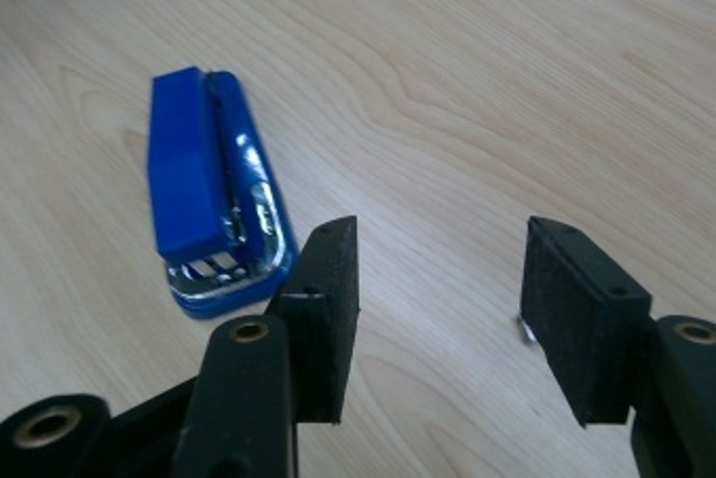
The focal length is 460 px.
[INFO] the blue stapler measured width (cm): 6
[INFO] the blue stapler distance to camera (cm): 19
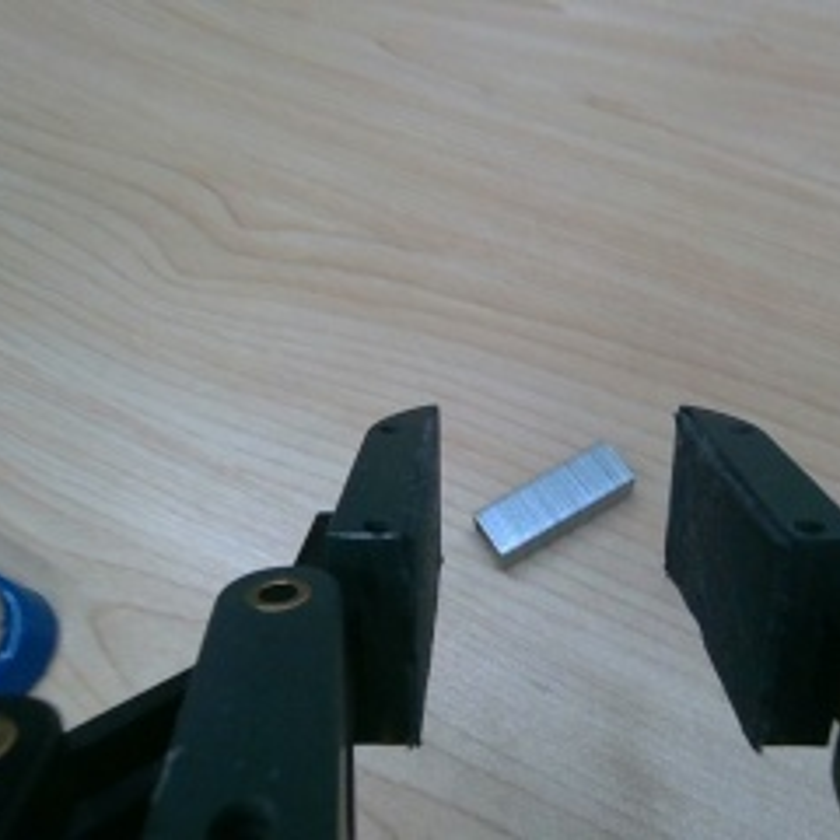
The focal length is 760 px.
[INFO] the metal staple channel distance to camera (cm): 17
